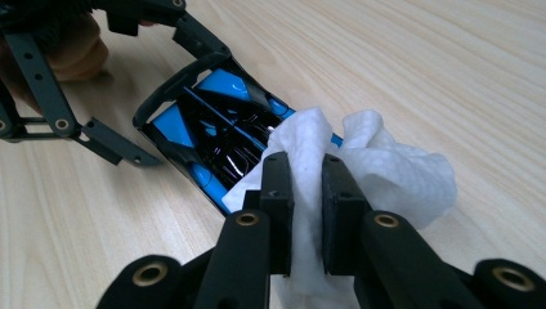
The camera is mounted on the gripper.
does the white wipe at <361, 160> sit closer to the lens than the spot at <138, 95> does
yes
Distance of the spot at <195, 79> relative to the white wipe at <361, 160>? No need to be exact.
about 11 centimetres
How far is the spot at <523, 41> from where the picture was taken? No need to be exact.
about 17 centimetres
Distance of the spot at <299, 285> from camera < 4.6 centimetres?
no
